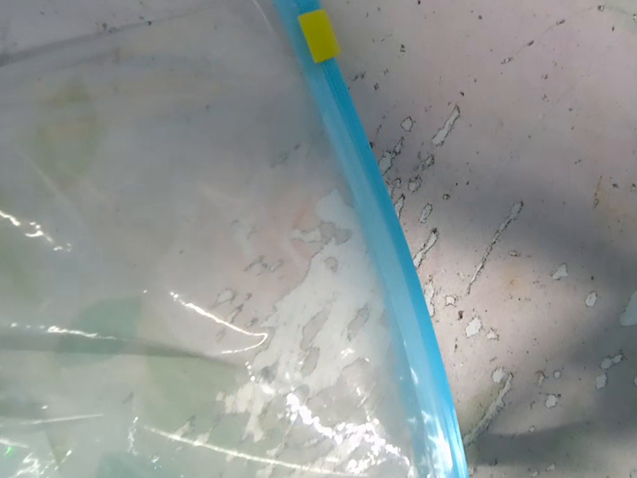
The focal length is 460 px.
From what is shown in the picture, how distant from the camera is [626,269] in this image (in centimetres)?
19.9

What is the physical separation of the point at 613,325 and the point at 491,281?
3.01 inches

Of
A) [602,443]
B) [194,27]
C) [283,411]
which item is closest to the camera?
[194,27]

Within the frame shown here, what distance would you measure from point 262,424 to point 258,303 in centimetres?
4.1

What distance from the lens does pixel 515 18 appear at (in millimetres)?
171

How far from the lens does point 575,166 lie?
0.608 feet

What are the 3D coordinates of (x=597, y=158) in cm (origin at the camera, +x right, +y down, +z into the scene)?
(12.6, -3.3, 18.7)

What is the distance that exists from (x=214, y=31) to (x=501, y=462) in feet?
0.642

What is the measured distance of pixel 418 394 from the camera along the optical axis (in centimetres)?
18.3

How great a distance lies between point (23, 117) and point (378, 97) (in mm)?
103

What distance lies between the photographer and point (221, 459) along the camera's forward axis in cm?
17.1

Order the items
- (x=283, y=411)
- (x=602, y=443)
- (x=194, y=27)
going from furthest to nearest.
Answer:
(x=602, y=443) → (x=283, y=411) → (x=194, y=27)

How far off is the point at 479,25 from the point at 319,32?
0.064 metres

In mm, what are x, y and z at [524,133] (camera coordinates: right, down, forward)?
(86, -40, 178)

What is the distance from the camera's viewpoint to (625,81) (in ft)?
0.608

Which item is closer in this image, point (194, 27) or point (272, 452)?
point (194, 27)

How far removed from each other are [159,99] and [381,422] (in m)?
0.131

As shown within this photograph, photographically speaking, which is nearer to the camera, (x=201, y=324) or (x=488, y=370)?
(x=201, y=324)

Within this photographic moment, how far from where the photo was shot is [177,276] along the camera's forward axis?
16.0 cm

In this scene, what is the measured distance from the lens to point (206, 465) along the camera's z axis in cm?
17.0

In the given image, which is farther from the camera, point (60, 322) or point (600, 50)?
point (600, 50)

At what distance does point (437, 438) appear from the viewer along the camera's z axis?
0.604 ft

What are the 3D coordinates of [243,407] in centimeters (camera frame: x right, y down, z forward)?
(-2.4, 5.4, 17.0)
